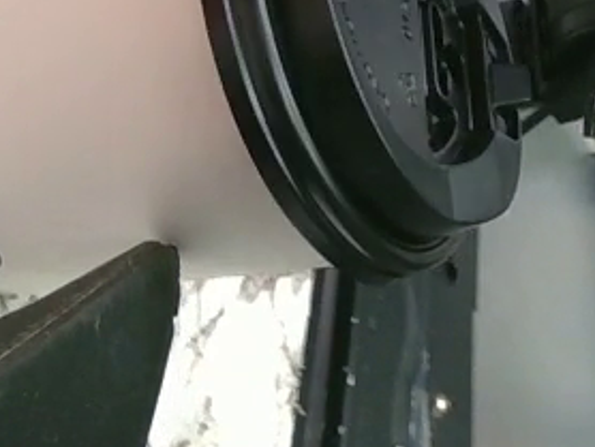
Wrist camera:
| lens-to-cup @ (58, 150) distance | 14.9 centimetres. |
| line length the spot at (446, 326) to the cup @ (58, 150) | 31.5 centimetres. |
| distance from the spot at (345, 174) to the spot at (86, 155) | 4.5 centimetres. |
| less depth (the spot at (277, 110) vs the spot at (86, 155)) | The spot at (277, 110). |
